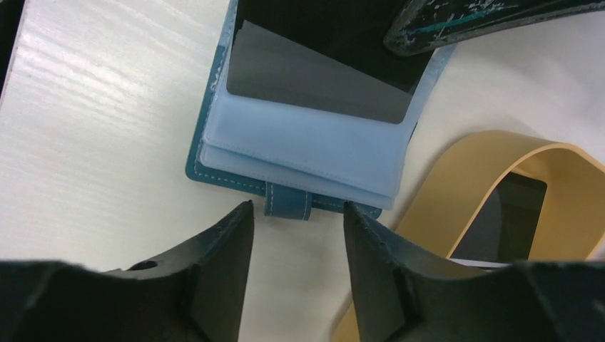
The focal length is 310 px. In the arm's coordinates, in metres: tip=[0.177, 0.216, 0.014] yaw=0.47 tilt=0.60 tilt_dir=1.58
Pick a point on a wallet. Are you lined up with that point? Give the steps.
Wallet: pixel (303, 156)
Where the gripper would land if it went straight down: (297, 206)
Gap right in the image ≈ 0.002 m
Gap up in the image ≈ 0.027 m
Image right, in the arm's axes = (cos(yaw), sin(yaw)) = (cos(0.47), sin(0.47)) = (0.892, 0.453)
Image up, in the arm's axes = (-sin(yaw), cos(yaw)) = (-0.453, 0.892)
Move = gap right · image right + gap up · image up = 0.002 · (0.892, 0.453) + 0.027 · (-0.453, 0.892) = (-0.010, 0.025) m
Target = tip + move = (0.177, 0.216) + (-0.010, 0.025) = (0.167, 0.241) m
Distance to move = √((-0.010)² + 0.025²) = 0.027 m
Lined up (within 0.02 m)? 0.027 ≥ 0.02, so no
